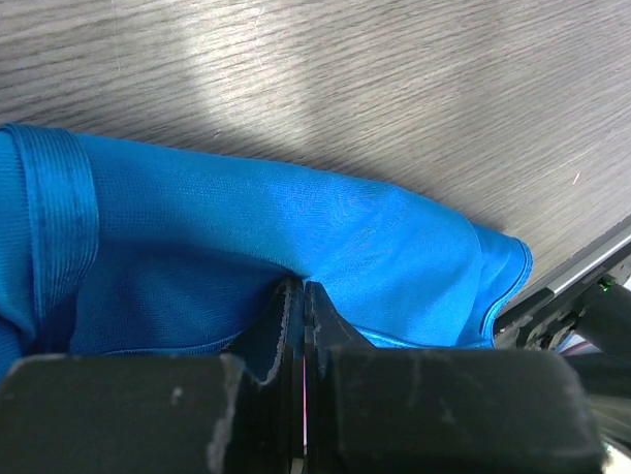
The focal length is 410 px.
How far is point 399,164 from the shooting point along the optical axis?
159mm

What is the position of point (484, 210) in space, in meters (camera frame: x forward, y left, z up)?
(0.216, -0.090, 0.014)

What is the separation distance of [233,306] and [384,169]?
76 mm

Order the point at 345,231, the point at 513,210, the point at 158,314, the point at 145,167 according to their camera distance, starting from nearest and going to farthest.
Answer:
the point at 145,167
the point at 158,314
the point at 345,231
the point at 513,210

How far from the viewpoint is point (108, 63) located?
0.288 feet

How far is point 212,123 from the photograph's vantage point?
0.356 feet

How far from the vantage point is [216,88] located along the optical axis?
104 millimetres

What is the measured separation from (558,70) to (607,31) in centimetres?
3.4

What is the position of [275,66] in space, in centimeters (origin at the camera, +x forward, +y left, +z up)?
(11.0, 1.1, 4.6)

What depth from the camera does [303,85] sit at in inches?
4.63

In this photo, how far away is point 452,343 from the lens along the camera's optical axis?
0.21 meters

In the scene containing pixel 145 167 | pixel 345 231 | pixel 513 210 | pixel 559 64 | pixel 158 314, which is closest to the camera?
pixel 145 167

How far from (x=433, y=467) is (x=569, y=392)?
1.3 centimetres

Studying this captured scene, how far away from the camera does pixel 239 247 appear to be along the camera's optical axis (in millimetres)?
116

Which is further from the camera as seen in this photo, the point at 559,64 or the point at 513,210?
the point at 513,210

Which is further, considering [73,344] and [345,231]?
[345,231]

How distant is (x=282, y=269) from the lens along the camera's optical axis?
13.2 cm

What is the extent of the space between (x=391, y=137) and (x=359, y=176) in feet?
0.06

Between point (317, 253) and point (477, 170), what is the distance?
3.97 inches

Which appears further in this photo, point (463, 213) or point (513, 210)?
point (513, 210)

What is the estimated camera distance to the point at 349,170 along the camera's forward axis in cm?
14.6

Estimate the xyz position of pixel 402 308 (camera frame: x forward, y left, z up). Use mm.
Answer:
(181, -39, -32)
